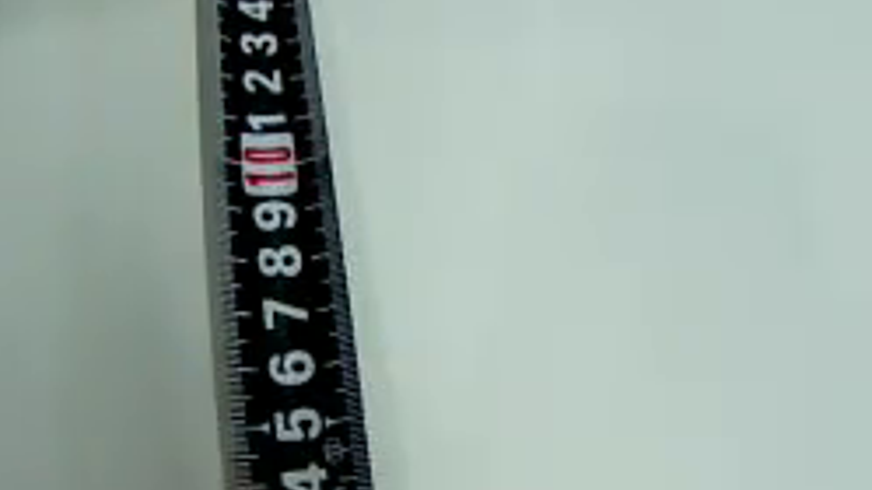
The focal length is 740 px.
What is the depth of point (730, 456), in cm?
13.1
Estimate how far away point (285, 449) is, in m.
0.122
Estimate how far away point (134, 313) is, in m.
0.145
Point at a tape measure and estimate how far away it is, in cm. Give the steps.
Position in the image: (295, 425)
Edge pixels: (217, 286), (346, 271)
Size in the image = sqrt((346 - 217)^2 + (286 - 271)^2) = 130 px
True size: about 2.3 cm
Distance from the camera = focal length * true size / size in the image = 740 * 2.3 / 130 = 13.1 cm
